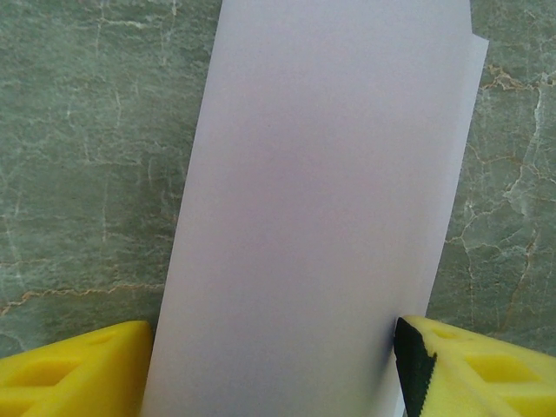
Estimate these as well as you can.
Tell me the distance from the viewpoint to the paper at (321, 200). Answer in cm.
9.1 cm
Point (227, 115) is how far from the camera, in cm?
8.7 cm
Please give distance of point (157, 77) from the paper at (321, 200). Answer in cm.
5.3 cm
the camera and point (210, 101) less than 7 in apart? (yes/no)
Yes
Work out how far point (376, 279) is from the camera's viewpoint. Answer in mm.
98 mm
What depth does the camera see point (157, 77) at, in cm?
8.6 cm
